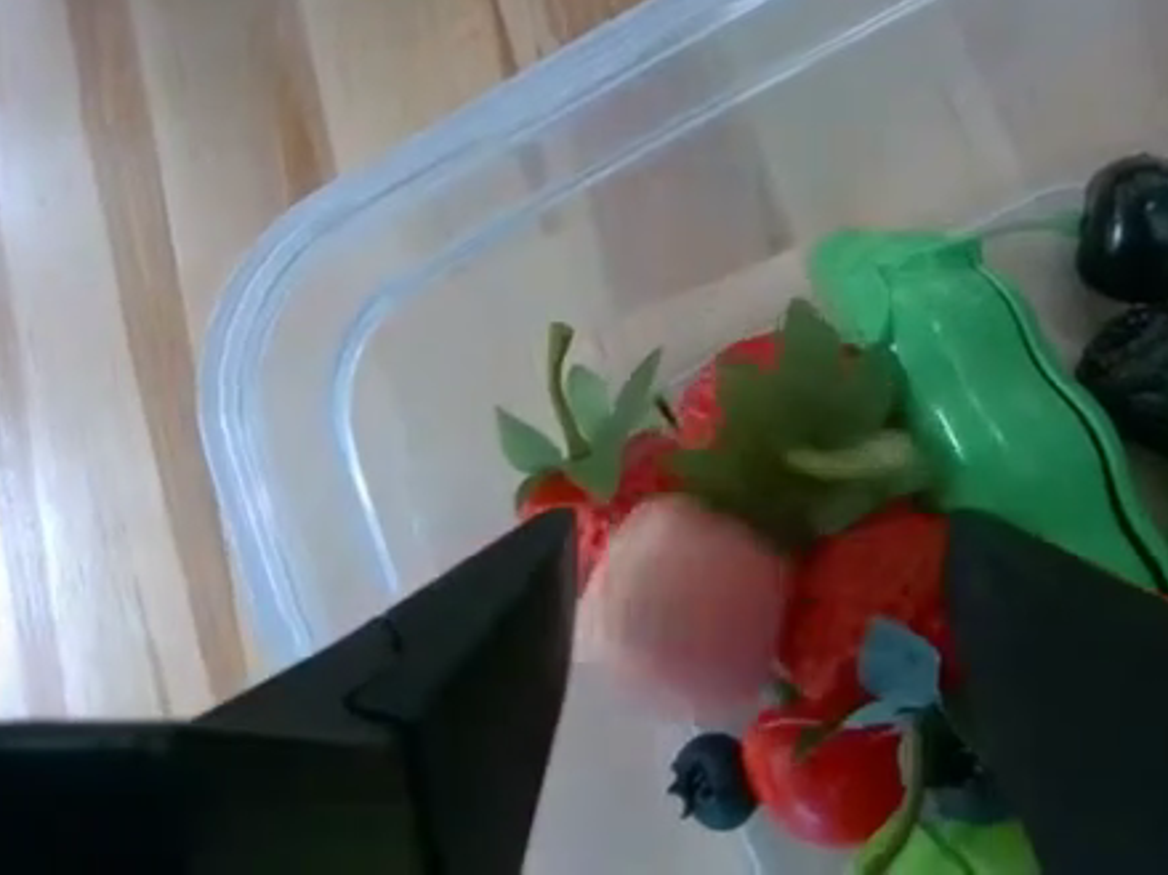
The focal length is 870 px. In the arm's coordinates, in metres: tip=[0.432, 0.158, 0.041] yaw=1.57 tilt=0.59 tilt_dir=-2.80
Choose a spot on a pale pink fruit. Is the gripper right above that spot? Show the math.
Pale pink fruit: pixel (685, 597)
Spot straight below the gripper: (793, 557)
Gap right in the image ≈ -0.014 m
Gap up in the image ≈ -0.005 m
Image right, in the arm's axes = (cos(yaw), sin(yaw)) = (cos(1.57), sin(1.57)) = (0.001, 1.000)
Image up, in the arm's axes = (-sin(yaw), cos(yaw)) = (-1.000, 0.001)
Move = gap right * image right + gap up * image up = -0.014 * (0.001, 1.000) + (-0.005) * (-1.000, 0.001) = (0.005, -0.014) m
New position = tip + move = (0.432, 0.158) + (0.005, -0.014) = (0.437, 0.144) m
Distance to move = sqrt(0.005^2 + (-0.014)^2) = 0.015 m
Lined up (within 0.02 m)? 0.015 < 0.02, so yes
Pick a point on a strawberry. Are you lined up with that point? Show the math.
Strawberry: pixel (591, 477)
Spot straight below the gripper: (793, 557)
Gap right in the image ≈ -0.031 m
Gap up in the image ≈ 0.012 m
Image right, in the arm's axes = (cos(yaw), sin(yaw)) = (cos(1.57), sin(1.57)) = (0.001, 1.000)
Image up, in the arm's axes = (-sin(yaw), cos(yaw)) = (-1.000, 0.001)
Move = gap right * image right + gap up * image up = -0.031 * (0.001, 1.000) + 0.012 * (-1.000, 0.001) = (-0.012, -0.031) m
New position = tip + move = (0.432, 0.158) + (-0.012, -0.031) = (0.420, 0.127) m
Distance to move = sqrt((-0.012)^2 + (-0.031)^2) = 0.033 m
Lined up (within 0.02 m)? 0.033 >= 0.02, so no
